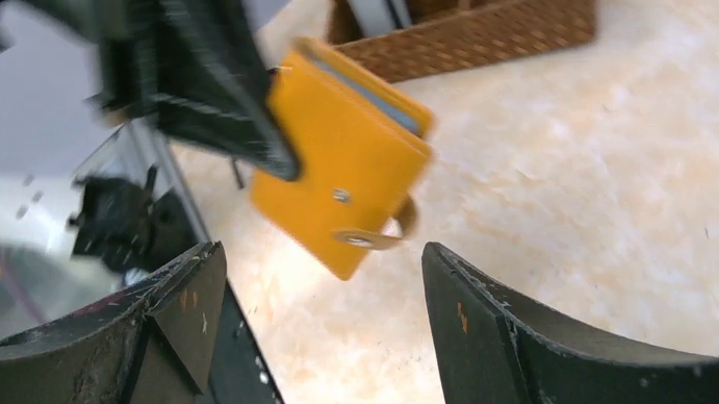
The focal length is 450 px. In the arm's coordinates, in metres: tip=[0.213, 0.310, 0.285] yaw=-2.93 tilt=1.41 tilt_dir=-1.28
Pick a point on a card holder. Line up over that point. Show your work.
Card holder: at (355, 127)
Where the gripper would land: (473, 367)
Gap right in the image ≈ 0.005 m (measured parallel to the ground, though from here the point appears left of the landing spot)
Gap up in the image ≈ 0.063 m
Image right, in the arm's axes = (cos(yaw), sin(yaw)) = (cos(-2.93), sin(-2.93)) = (-0.978, -0.210)
Image up, in the arm's axes = (-sin(yaw), cos(yaw)) = (0.210, -0.978)
Move = gap right × image right + gap up × image up = 0.005 × (-0.978, -0.210) + 0.063 × (0.210, -0.978) = (0.008, -0.063) m
Goal = tip + move = (0.213, 0.310) + (0.008, -0.063) = (0.221, 0.247) m
Distance to move = √(0.008² + (-0.063)²) = 0.064 m
Lined up to begin with (within 0.02 m)? 0.064 ≥ 0.02, so no
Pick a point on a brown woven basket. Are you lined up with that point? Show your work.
Brown woven basket: at (477, 28)
Where the gripper would land: (473, 367)
Gap right in the image ≈ 0.063 m
Gap up in the image ≈ 0.287 m
Image right, in the arm's axes = (cos(yaw), sin(yaw)) = (cos(-2.93), sin(-2.93)) = (-0.978, -0.210)
Image up, in the arm's axes = (-sin(yaw), cos(yaw)) = (0.210, -0.978)
Move = gap right × image right + gap up × image up = 0.063 × (-0.978, -0.210) + 0.287 × (0.210, -0.978) = (-0.001, -0.294) m
Goal = tip + move = (0.213, 0.310) + (-0.001, -0.294) = (0.212, 0.016) m
Distance to move = √((-0.001)² + (-0.294)²) = 0.294 m
Lined up (within 0.02 m)? 0.294 ≥ 0.02, so no
